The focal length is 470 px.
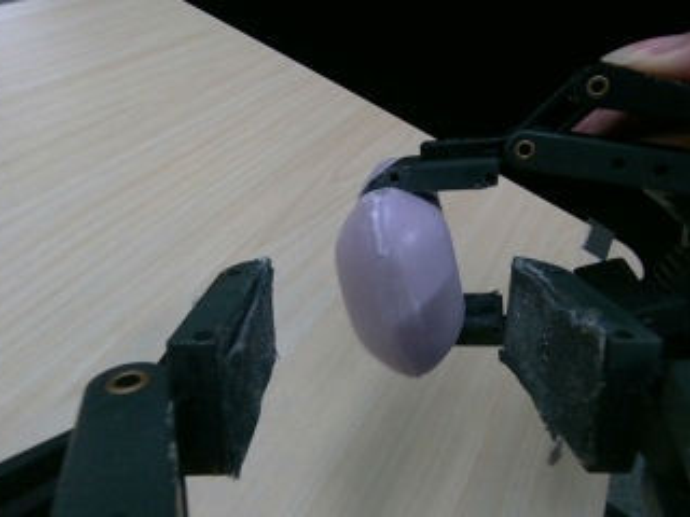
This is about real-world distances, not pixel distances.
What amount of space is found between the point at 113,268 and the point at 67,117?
0.158 m

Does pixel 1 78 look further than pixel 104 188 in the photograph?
Yes

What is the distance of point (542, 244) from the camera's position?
39.3cm

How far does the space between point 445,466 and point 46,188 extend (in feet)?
0.991

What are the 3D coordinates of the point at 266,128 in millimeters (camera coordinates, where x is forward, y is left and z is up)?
(412, 69, 114)

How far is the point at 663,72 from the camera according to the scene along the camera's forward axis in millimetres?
118

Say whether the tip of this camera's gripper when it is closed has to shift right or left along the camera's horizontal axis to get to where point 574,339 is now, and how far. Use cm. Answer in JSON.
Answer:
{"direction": "right", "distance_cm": 2.6}

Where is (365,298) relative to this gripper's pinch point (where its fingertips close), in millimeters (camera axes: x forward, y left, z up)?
(8, 7, -3)

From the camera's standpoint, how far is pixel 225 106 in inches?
16.54

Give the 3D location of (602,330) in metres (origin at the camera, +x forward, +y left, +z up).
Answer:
(0.069, -0.039, -0.011)

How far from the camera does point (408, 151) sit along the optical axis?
17.31 inches

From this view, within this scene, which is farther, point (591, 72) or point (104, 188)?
point (104, 188)

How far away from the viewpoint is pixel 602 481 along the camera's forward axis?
0.866 ft

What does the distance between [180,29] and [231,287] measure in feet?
1.636

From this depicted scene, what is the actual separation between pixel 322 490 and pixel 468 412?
98mm

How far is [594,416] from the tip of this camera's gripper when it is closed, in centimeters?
5.2

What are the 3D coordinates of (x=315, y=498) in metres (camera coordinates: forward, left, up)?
(0.224, 0.014, -0.115)

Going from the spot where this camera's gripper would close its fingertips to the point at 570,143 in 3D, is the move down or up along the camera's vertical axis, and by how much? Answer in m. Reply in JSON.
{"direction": "up", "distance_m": 0.038}

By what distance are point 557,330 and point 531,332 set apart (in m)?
0.011

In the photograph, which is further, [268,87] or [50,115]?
[268,87]

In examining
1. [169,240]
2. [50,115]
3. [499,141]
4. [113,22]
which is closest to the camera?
[499,141]

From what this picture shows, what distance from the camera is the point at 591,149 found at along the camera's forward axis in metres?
0.121

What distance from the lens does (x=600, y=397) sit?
0.070m

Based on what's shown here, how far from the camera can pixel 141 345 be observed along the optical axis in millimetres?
254

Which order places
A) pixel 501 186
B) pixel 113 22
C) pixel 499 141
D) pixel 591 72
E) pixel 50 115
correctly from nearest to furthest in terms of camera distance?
pixel 591 72 → pixel 499 141 → pixel 50 115 → pixel 501 186 → pixel 113 22

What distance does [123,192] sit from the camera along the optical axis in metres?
0.324

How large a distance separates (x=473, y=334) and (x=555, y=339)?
0.065 metres
